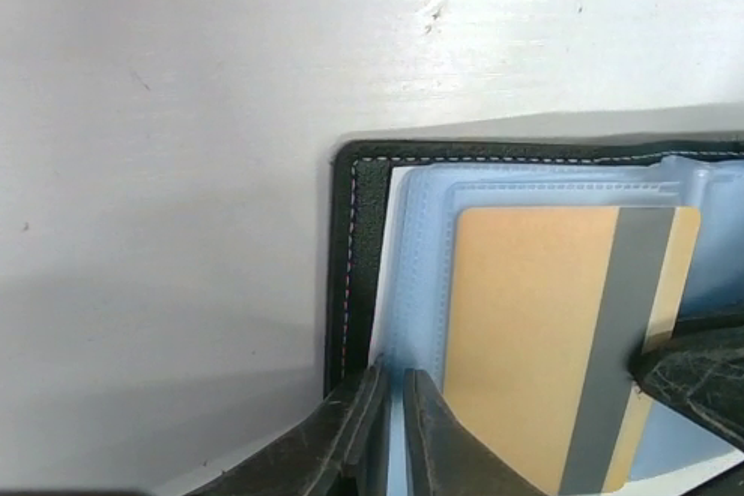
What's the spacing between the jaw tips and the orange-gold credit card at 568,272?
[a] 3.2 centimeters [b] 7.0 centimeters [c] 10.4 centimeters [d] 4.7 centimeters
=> d
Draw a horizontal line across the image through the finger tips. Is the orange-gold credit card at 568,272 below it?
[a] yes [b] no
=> b
